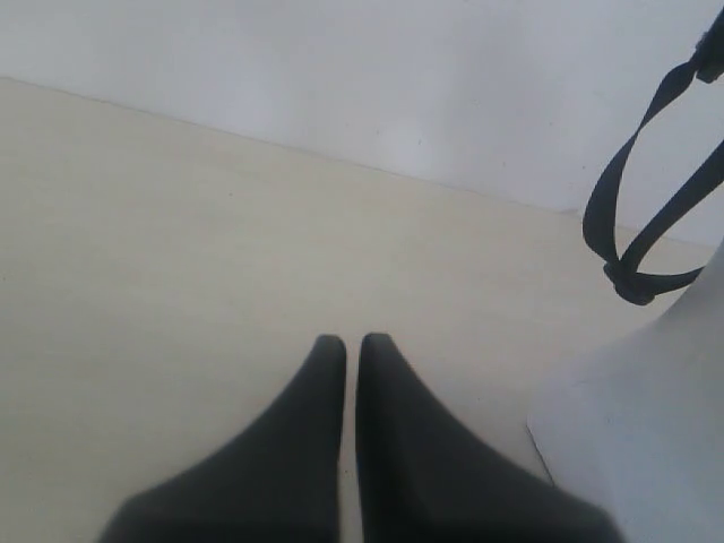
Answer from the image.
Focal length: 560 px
| point [49, 92] z-depth | 61.4 centimetres. |
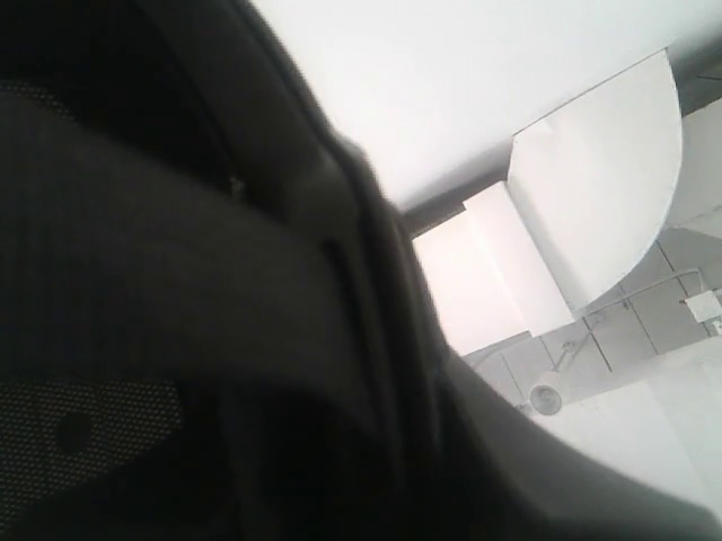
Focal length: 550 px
| the lamp at pixel [547, 398] z-depth | 164.3 centimetres. |
